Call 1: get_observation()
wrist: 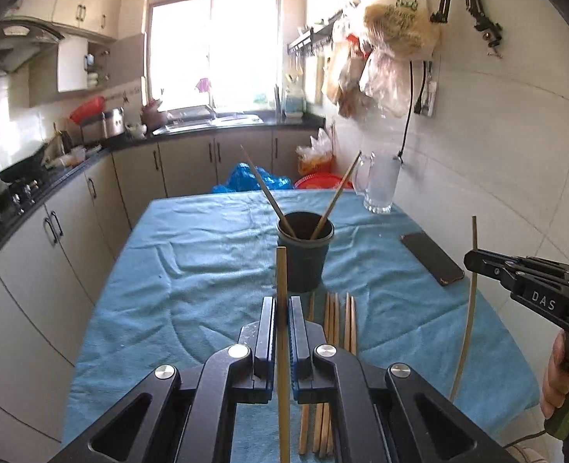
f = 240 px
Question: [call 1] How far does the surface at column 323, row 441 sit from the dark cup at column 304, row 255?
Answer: 235 mm

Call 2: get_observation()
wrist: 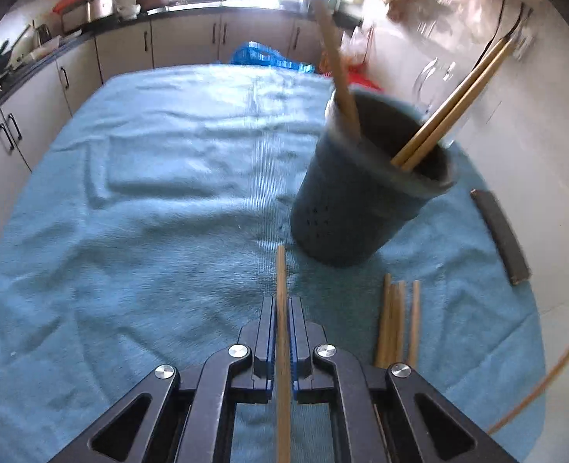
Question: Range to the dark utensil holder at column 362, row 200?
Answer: 116 mm

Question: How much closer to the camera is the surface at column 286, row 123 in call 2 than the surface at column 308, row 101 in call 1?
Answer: 1333 mm

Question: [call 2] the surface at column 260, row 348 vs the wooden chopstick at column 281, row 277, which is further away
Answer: The wooden chopstick at column 281, row 277

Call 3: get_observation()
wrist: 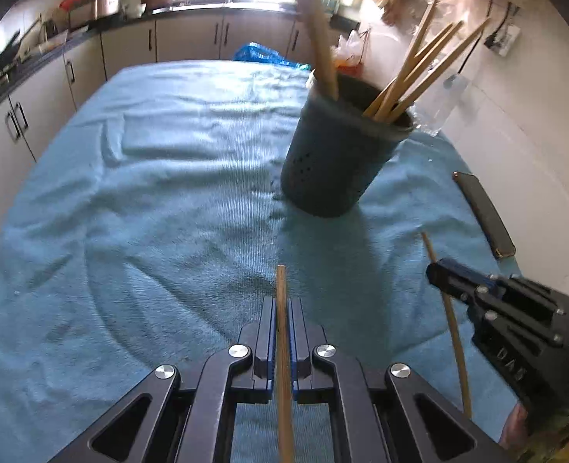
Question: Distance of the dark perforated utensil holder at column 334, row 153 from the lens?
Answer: 149 mm

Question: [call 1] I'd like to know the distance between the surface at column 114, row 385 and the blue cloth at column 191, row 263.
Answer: 252 mm

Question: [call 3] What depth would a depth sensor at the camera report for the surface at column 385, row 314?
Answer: 164 mm

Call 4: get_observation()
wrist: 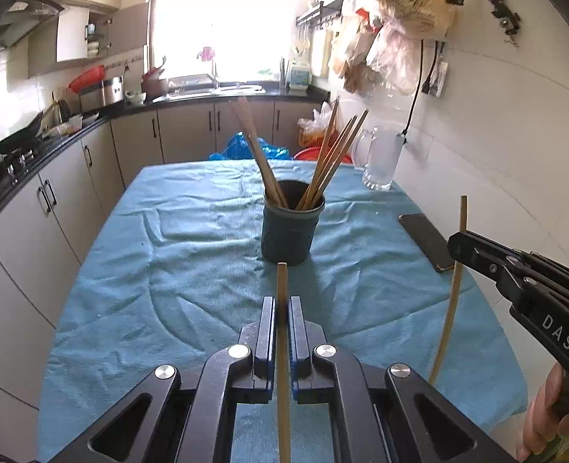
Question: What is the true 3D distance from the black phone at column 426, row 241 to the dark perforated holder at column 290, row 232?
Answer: 298 mm

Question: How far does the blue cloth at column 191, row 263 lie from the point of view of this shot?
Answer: 330 mm

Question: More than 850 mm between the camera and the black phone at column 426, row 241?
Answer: No

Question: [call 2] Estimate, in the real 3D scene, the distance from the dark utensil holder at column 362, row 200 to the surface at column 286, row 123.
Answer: 188 mm

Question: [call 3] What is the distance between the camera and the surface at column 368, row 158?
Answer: 147 mm

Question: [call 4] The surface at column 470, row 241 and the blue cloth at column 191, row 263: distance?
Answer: 333 mm

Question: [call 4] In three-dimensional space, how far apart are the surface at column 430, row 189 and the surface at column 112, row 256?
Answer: 811 mm

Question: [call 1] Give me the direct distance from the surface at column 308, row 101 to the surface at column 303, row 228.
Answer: 1571 mm

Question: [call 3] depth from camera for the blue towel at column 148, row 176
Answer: 187 mm

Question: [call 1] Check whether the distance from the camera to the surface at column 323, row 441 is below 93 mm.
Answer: No

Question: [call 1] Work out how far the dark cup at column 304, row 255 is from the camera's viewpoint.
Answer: 321 mm

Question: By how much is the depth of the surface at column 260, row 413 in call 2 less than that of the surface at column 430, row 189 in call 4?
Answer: 517 mm

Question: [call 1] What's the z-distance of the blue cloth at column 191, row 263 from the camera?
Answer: 403 mm

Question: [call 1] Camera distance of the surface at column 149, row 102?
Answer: 1406 mm

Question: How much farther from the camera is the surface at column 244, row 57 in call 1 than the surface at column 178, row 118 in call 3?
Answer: 1354 mm

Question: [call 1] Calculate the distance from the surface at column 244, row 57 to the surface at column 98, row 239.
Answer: 1753 mm

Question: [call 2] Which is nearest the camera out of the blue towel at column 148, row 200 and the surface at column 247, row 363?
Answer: The surface at column 247, row 363

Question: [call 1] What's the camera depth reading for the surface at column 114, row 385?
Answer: 192 mm

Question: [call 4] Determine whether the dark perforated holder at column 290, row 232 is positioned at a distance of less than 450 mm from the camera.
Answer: Yes

